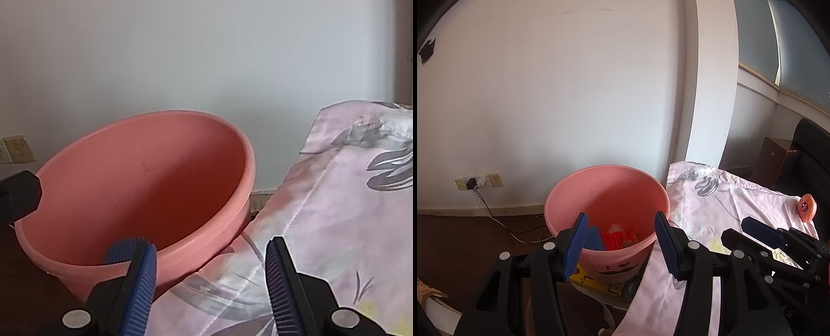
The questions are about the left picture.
Going straight from point [68, 79] to the pink plastic bucket seen at [149, 179] covers 51.6 cm.
Going straight from point [172, 63] to point [98, 156] covers 42.2 cm.
Going straight from point [221, 50] to point [136, 187] covers 41.4 cm.
Going straight from point [278, 272] to point [27, 36] covers 87.1 cm.
